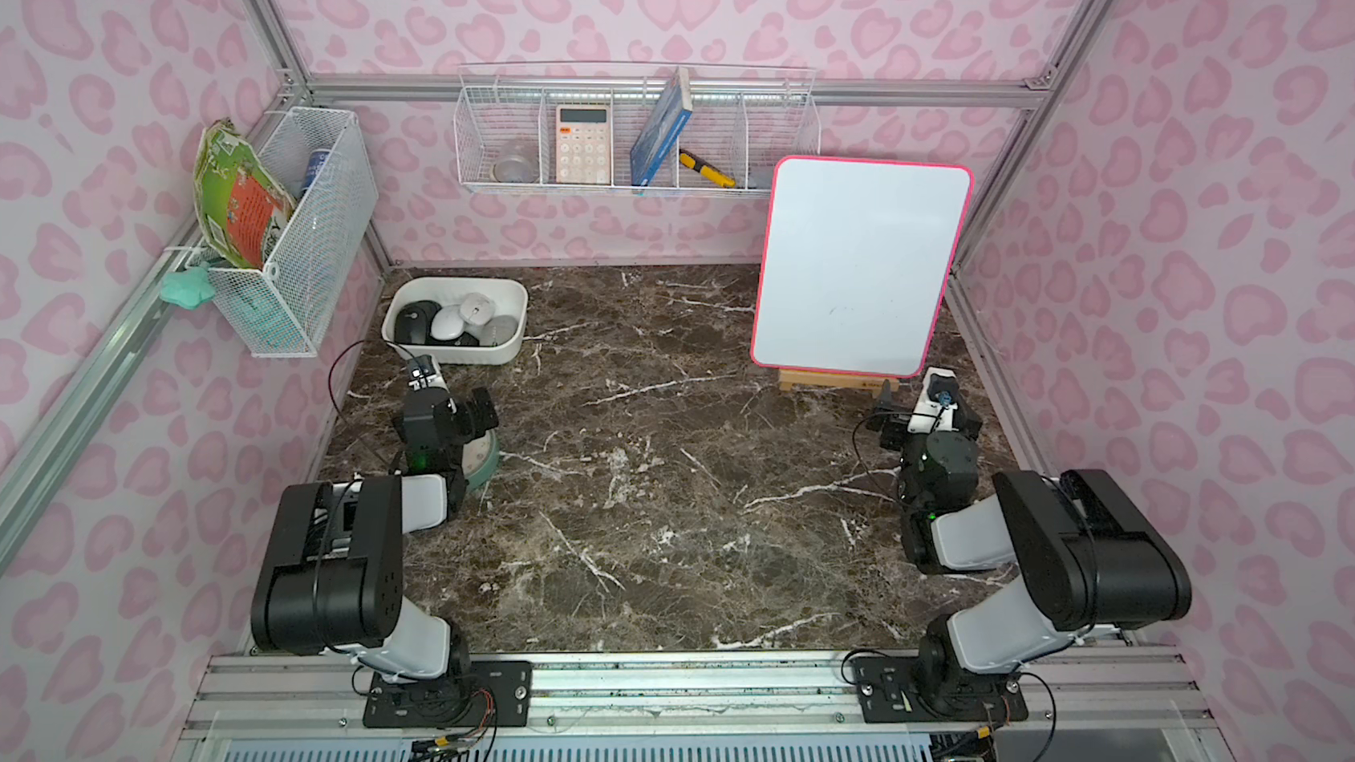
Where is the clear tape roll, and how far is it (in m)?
(509, 169), 0.992 m
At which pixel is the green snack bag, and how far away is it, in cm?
(240, 204), 75.1 cm
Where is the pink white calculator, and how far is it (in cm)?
(583, 150), 96.8 cm
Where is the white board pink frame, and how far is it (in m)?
(853, 265), 0.929 m
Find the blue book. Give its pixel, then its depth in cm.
(655, 147), 92.1 cm
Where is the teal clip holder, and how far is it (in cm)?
(190, 292), 63.1 cm
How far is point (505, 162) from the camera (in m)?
0.960
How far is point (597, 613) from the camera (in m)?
0.813
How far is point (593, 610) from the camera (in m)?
0.816
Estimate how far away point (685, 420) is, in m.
0.999
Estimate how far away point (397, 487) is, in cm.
50.8
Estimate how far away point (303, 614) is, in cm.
44.4
